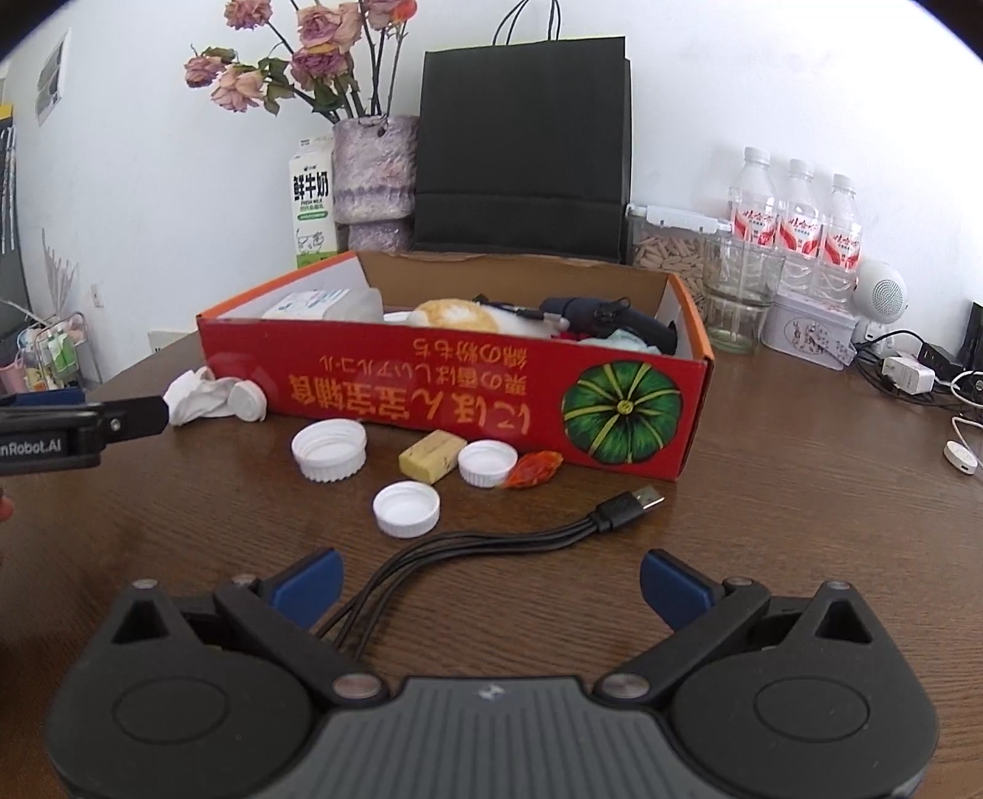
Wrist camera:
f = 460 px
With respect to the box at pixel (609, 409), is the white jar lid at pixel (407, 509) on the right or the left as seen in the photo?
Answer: left
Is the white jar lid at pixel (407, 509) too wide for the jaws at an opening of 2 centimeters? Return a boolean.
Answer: true
